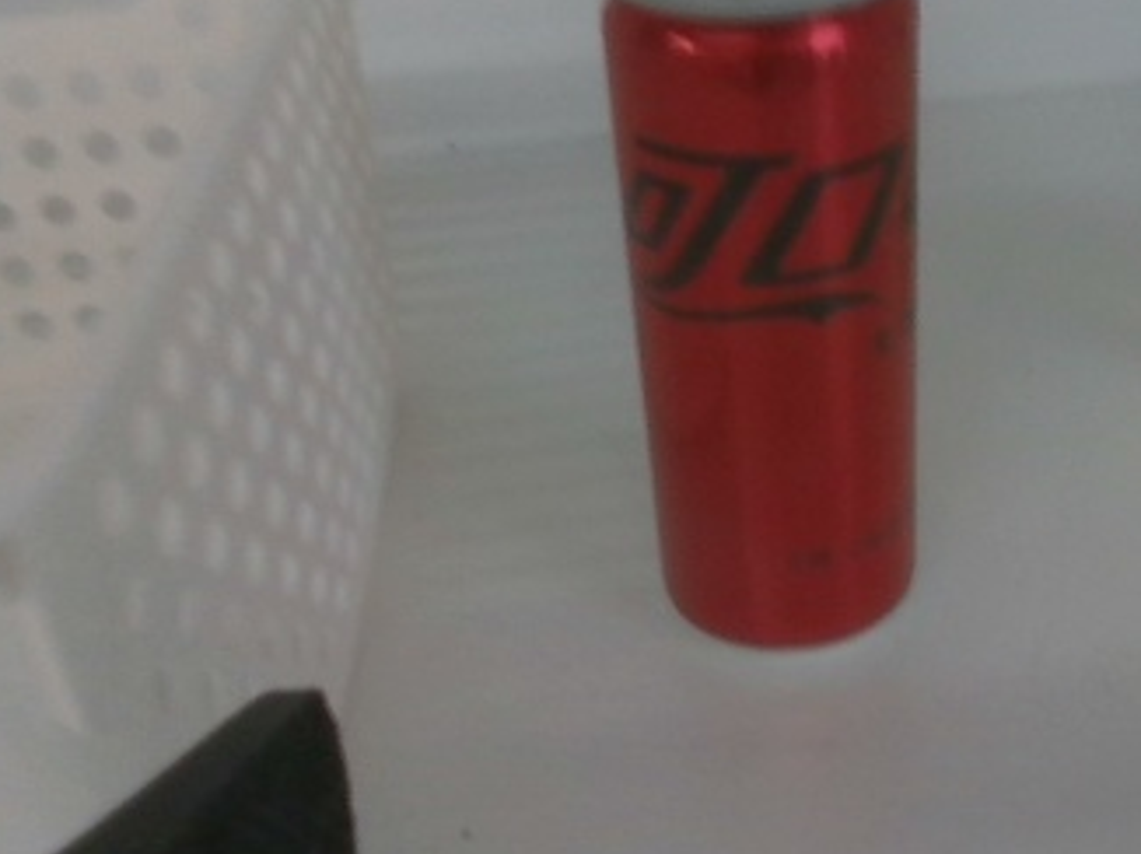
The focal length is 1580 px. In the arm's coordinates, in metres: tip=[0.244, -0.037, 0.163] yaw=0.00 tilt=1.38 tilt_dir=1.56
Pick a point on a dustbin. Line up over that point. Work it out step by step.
Dustbin: at (197, 383)
Where the gripper would land: below the image
Offset right in the image ≈ -0.090 m
Offset up in the image ≈ 0.111 m
Image right, in the arm's axes = (cos(yaw), sin(yaw)) = (cos(0.00), sin(0.00)) = (1.000, 0.000)
Image up, in the arm's axes = (-sin(yaw), cos(yaw)) = (0.000, 1.000)
Move = offset right * image right + offset up * image up = -0.090 * (1.000, 0.000) + 0.111 * (0.000, 1.000) = (-0.090, 0.111) m
Goal = tip + move = (0.244, -0.037) + (-0.090, 0.111) = (0.154, 0.074) m
Length of the move = sqrt((-0.090)^2 + 0.111^2) = 0.143 m
Lined up before moving (within 0.02 m)? 0.143 >= 0.02, so no
